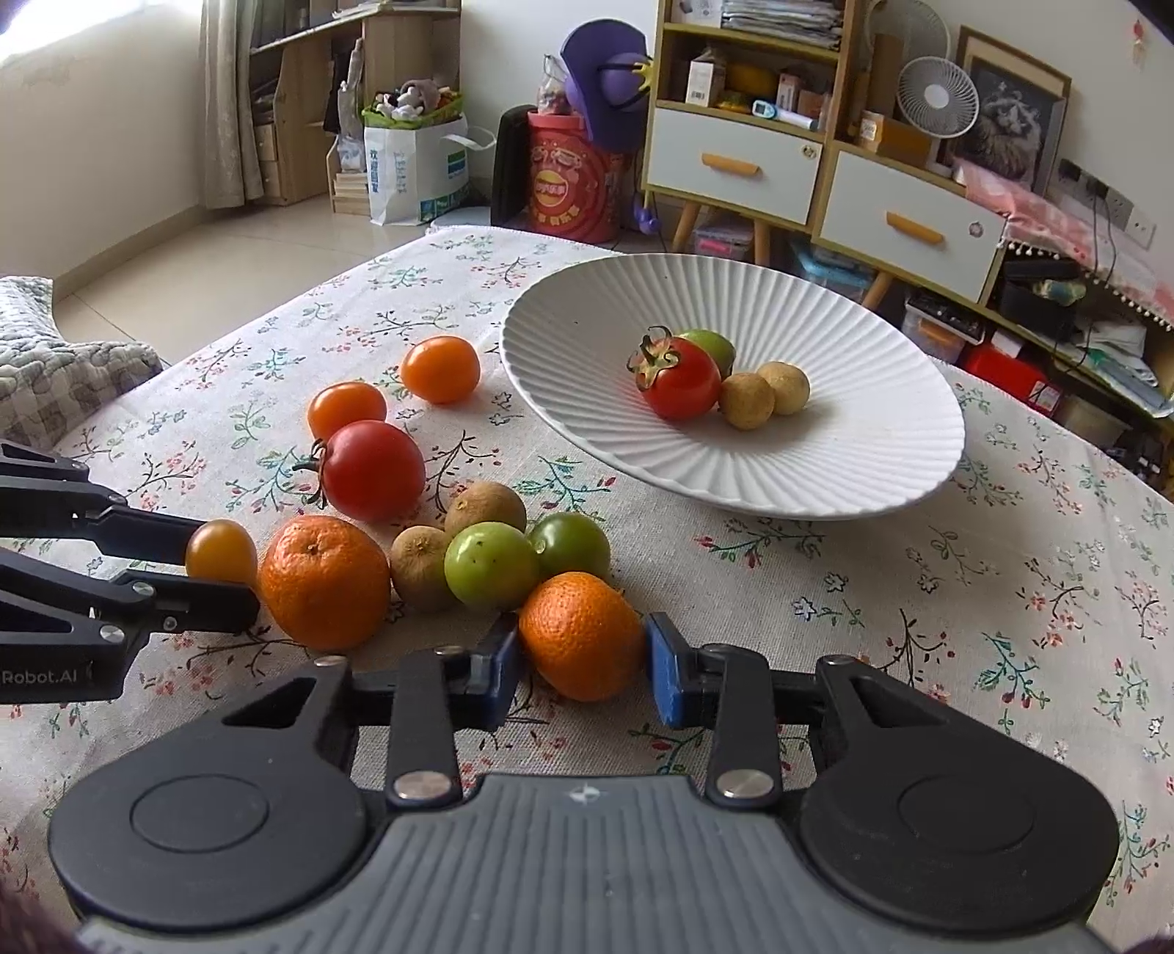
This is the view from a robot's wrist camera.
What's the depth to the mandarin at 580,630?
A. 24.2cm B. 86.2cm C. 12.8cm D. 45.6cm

C

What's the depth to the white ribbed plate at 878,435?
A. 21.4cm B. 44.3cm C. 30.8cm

A

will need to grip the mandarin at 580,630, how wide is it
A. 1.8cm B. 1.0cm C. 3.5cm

C

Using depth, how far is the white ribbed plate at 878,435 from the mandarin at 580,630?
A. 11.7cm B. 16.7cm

B

